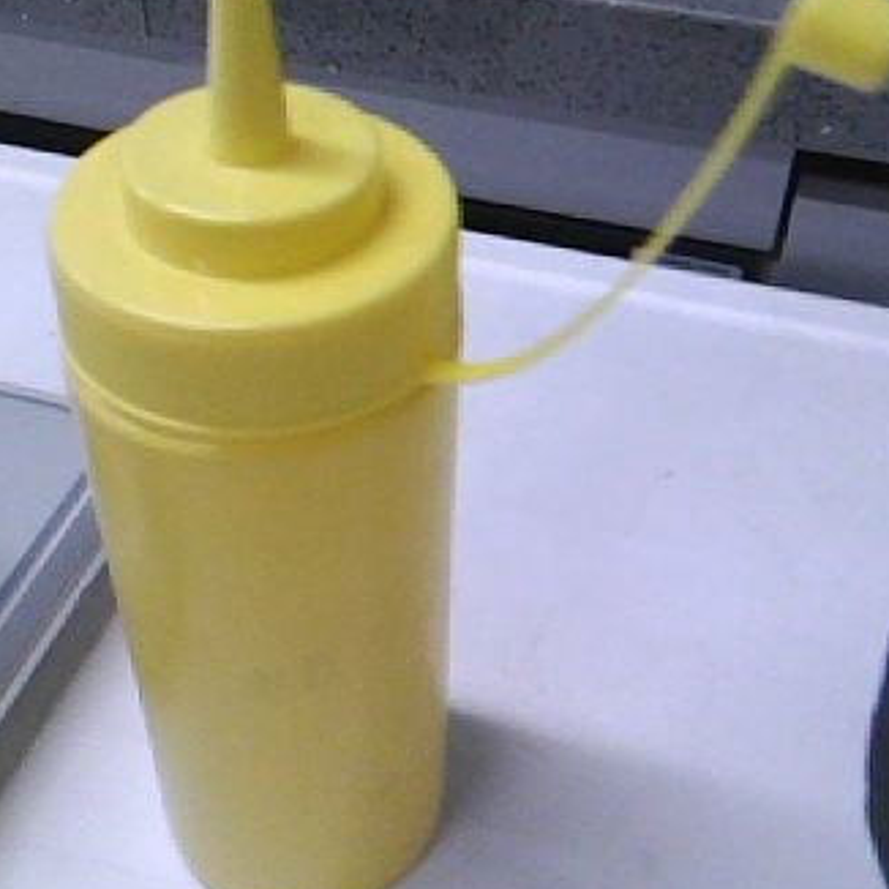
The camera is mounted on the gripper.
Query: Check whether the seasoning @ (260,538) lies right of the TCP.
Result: No
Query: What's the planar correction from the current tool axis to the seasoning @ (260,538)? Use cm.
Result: 2.7 cm to the left; 2.1 cm down
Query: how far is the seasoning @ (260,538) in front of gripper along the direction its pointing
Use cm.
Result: 7.7 cm
